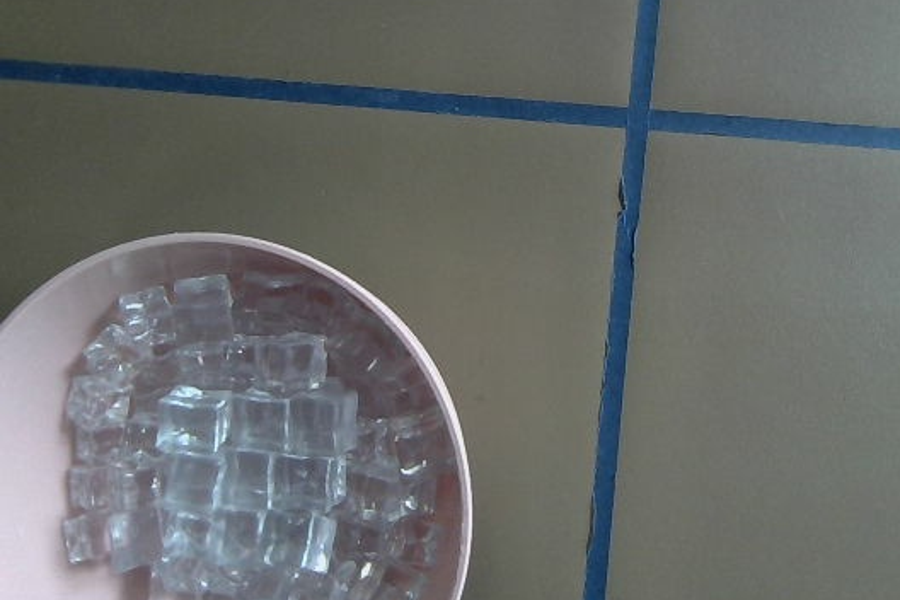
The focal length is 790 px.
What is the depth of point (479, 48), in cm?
38.2
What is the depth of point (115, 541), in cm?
33.2
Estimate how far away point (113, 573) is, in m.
0.343
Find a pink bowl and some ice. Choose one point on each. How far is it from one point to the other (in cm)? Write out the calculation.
Pink bowl: pixel (46, 594), depth ≈ 32.3 cm
Ice: pixel (195, 418), depth ≈ 32.5 cm
Difference in the image plane ≈ 9.5 cm
Depth difference = 32.5 - 32.3 = 0.2 cm
Distance = √(difference in the image plane² + depth difference²) = √(9.5² + 0.2²) = 9.5 cm
